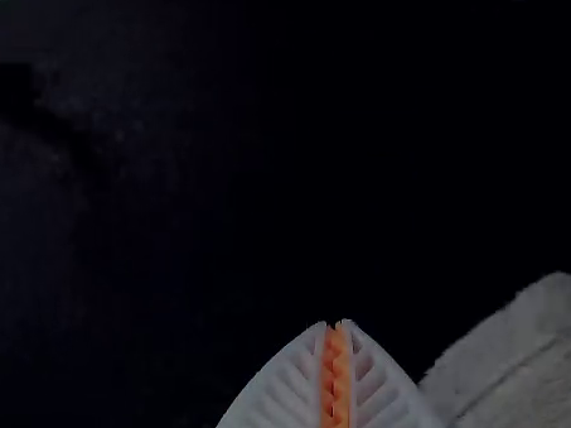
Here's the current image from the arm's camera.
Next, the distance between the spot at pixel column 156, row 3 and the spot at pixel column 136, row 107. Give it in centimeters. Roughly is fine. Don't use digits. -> five centimetres
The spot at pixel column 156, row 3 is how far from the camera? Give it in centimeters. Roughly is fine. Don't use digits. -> twenty-six centimetres
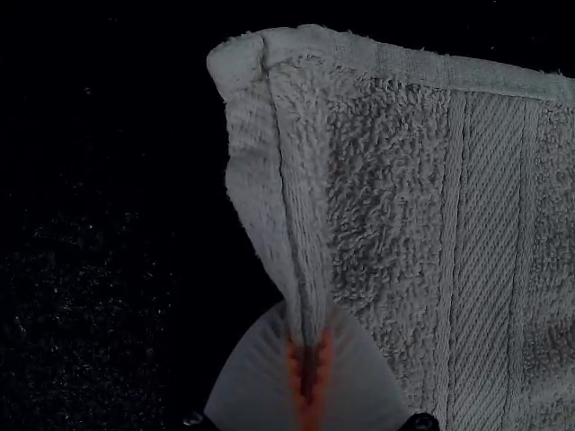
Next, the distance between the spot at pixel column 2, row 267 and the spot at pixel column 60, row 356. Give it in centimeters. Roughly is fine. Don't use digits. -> three centimetres
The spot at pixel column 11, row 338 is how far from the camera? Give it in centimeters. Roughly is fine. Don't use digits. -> eleven centimetres
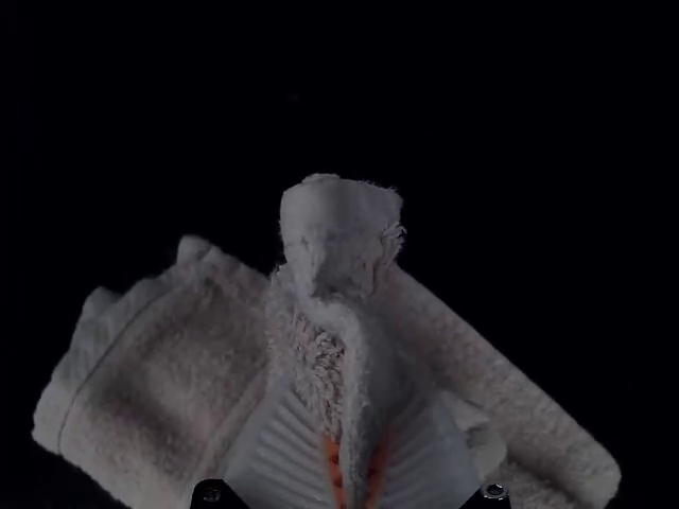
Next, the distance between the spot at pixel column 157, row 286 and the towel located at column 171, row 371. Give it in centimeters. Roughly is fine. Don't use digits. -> three centimetres
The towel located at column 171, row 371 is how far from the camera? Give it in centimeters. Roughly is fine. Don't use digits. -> twenty centimetres
